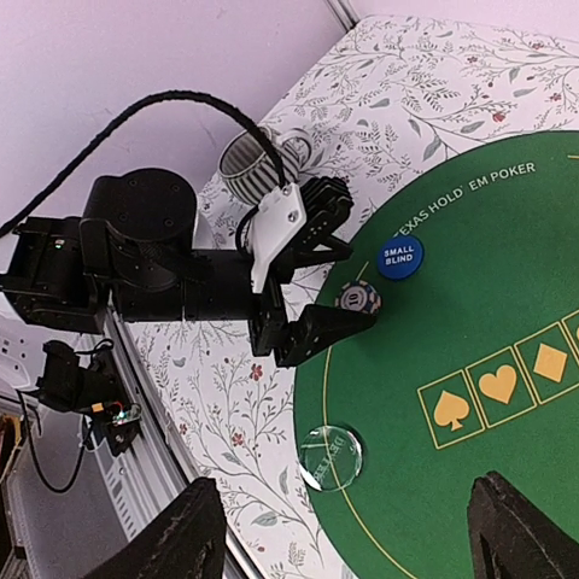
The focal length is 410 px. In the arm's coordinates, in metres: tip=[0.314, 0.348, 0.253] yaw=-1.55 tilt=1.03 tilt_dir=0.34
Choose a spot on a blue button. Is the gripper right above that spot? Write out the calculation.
Blue button: pixel (402, 256)
Where the gripper would land: (491, 486)
Error right in the picture: about -0.053 m
Error up in the picture: about 0.221 m
Picture right, in the arm's axes = (cos(yaw), sin(yaw)) = (cos(-1.55), sin(-1.55)) = (0.021, -1.000)
Picture up, in the arm's axes = (-sin(yaw), cos(yaw)) = (1.000, 0.021)
Move = error right * picture right + error up * picture up = -0.053 * (0.021, -1.000) + 0.221 * (1.000, 0.021) = (0.220, 0.058) m
Goal = tip + move = (0.314, 0.348) + (0.220, 0.058) = (0.534, 0.406) m
Distance to move = sqrt(0.220^2 + 0.058^2) = 0.228 m
Lined up (within 0.02 m)? 0.228 >= 0.02, so no
